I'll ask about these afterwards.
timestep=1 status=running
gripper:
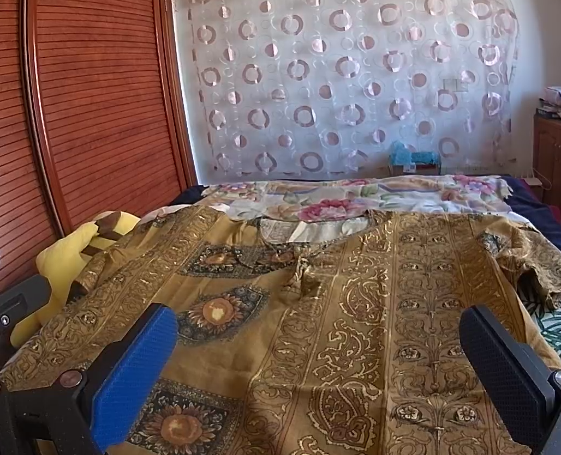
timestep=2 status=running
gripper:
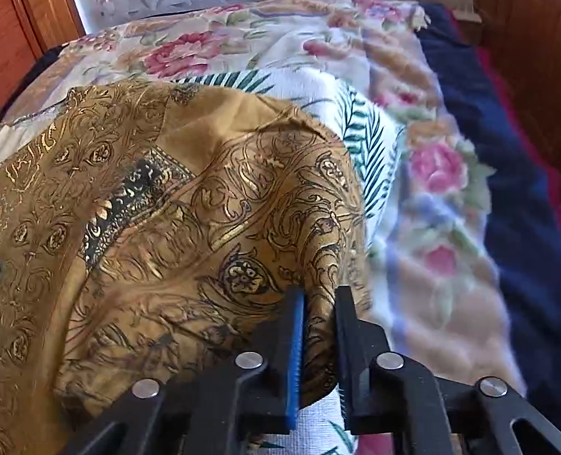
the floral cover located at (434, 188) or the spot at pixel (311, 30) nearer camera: The floral cover located at (434, 188)
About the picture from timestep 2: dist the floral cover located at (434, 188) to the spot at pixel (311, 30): 64.8 cm
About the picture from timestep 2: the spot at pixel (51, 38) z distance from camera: 148.9 cm
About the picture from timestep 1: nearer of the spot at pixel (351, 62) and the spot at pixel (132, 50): The spot at pixel (132, 50)
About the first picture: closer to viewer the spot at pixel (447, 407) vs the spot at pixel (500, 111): The spot at pixel (447, 407)
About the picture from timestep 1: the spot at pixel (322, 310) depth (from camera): 32.4 cm
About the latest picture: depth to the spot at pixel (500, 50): 122.7 cm
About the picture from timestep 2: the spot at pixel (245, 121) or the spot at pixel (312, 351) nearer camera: The spot at pixel (312, 351)
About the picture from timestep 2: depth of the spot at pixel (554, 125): 92.3 cm
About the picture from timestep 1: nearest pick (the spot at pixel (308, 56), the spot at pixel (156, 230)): The spot at pixel (156, 230)
